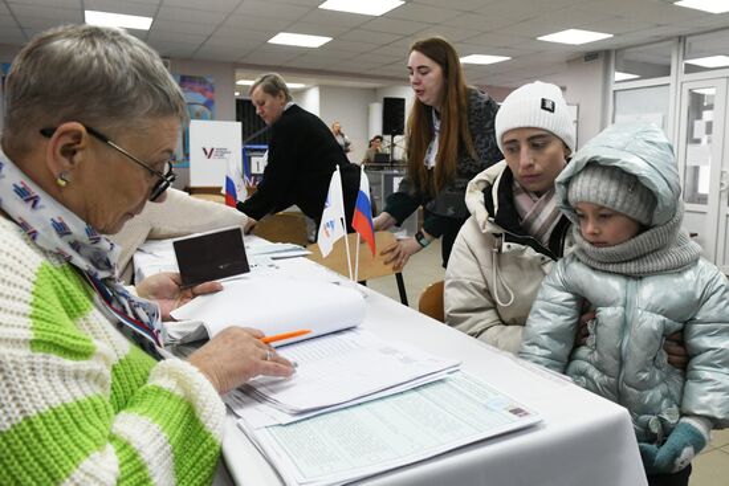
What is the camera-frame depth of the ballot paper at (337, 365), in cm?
78.9
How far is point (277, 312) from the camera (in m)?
0.994
